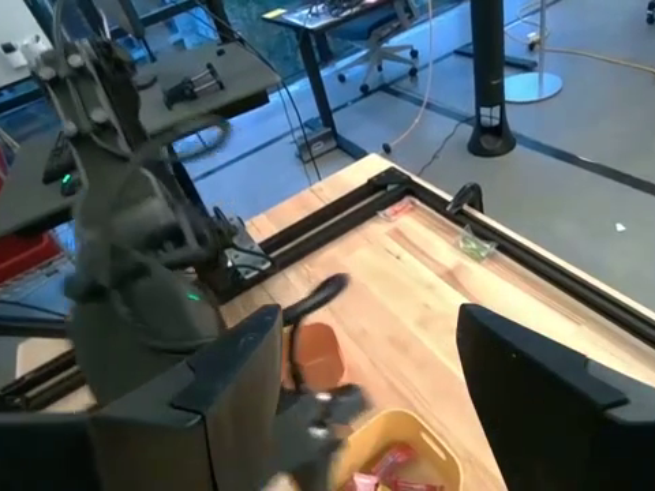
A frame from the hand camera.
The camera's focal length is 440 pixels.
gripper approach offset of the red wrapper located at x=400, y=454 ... 254 millimeters
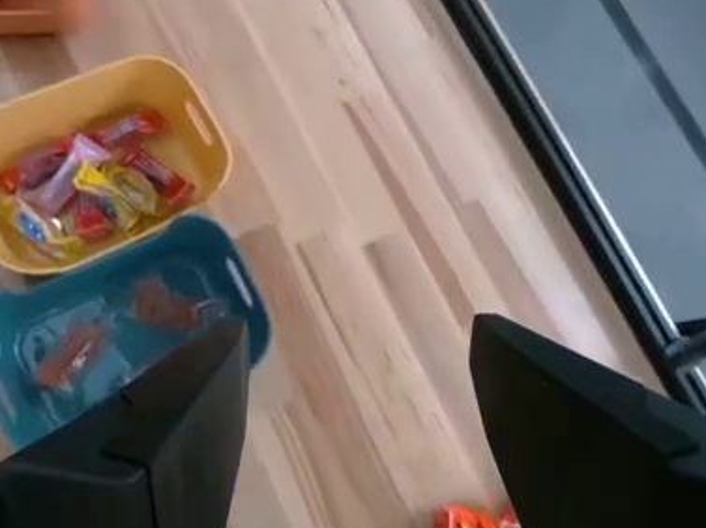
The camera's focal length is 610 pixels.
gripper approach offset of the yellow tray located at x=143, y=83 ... 327 millimeters
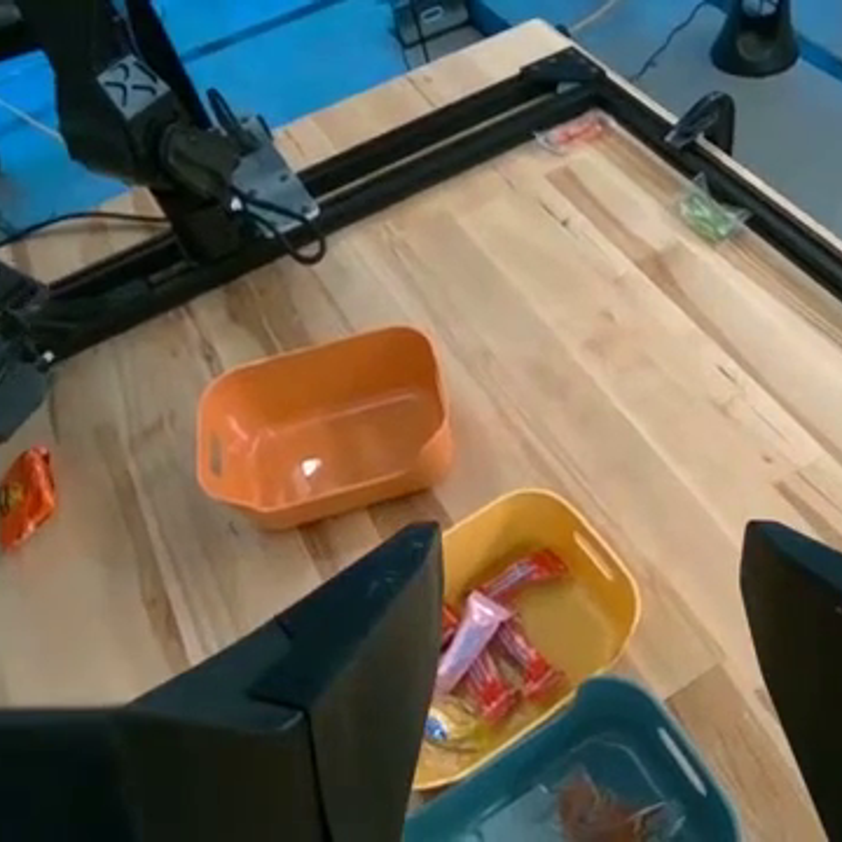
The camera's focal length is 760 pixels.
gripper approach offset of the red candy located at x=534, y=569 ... 286 millimeters
